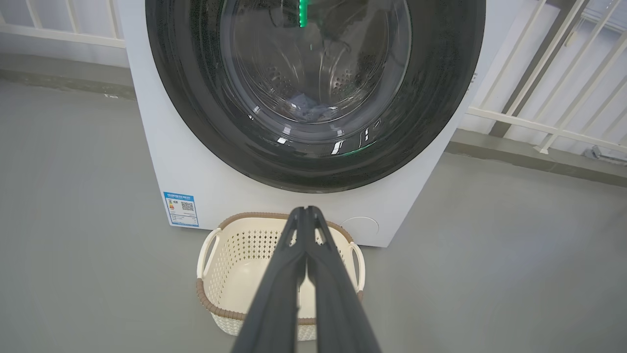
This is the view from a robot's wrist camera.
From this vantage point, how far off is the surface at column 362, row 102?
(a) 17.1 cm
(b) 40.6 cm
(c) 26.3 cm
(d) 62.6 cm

(b)

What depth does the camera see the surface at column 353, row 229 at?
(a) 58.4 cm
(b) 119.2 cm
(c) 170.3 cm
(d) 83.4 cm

(a)

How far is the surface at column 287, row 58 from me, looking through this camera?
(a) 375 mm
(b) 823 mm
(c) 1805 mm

(a)

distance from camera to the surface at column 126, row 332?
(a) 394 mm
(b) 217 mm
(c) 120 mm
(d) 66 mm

(a)

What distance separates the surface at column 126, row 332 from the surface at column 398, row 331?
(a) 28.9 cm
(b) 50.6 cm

(b)

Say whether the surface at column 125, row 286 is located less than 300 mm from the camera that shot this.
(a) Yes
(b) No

(b)

